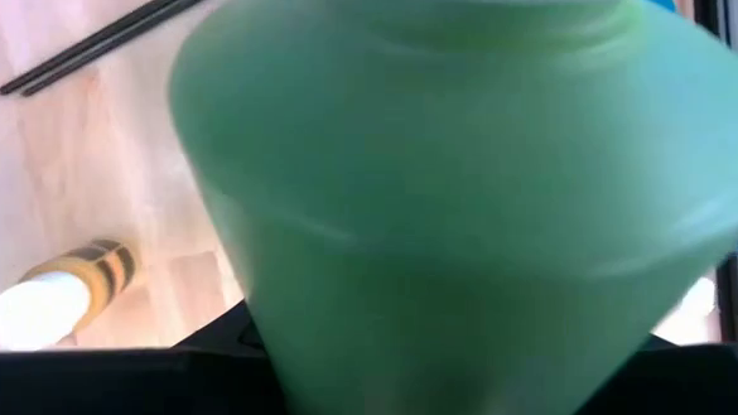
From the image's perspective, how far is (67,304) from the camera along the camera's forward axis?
16.2 centimetres

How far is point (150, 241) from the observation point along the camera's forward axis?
0.26m

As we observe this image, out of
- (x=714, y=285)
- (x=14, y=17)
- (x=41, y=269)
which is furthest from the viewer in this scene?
(x=714, y=285)

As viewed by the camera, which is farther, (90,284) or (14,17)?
(14,17)

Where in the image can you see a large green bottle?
[440,199]

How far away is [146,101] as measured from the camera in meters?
0.25

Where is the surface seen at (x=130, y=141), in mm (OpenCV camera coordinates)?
(-146, -40, 248)

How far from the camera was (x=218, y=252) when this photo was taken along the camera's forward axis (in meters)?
0.27

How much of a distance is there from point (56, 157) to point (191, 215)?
3.24 inches

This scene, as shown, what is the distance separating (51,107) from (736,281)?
1.879 feet

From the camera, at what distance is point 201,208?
0.861 ft

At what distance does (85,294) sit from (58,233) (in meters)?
0.09

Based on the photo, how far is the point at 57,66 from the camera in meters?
0.23

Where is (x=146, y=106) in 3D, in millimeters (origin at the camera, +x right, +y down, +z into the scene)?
(-137, -62, 249)

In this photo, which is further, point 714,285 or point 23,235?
point 714,285

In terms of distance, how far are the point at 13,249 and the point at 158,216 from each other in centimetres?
8.0

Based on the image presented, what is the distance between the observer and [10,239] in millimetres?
233

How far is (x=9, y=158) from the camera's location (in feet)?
0.75
